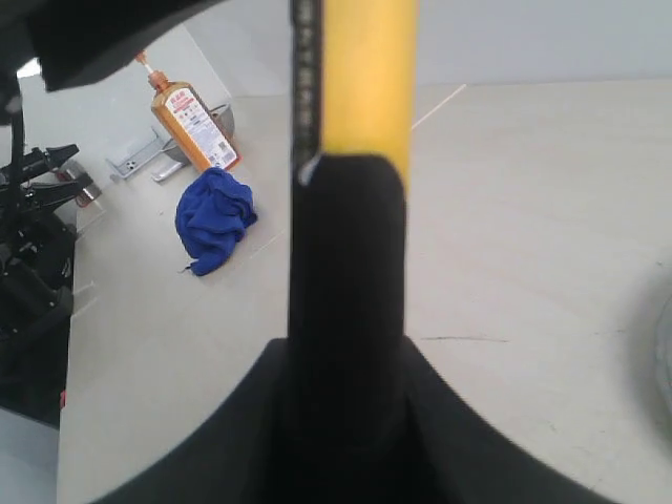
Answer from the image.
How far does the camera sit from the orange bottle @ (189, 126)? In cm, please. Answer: ~109.9 centimeters.
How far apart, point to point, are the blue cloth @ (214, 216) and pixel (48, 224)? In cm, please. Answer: ~84.8 centimeters.
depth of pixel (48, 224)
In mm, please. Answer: ~1387 millimeters.
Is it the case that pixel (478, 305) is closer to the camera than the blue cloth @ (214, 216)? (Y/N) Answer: Y.
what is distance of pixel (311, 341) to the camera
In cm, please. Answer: ~7.8 centimeters.
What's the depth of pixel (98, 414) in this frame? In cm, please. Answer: ~58.1 centimeters.
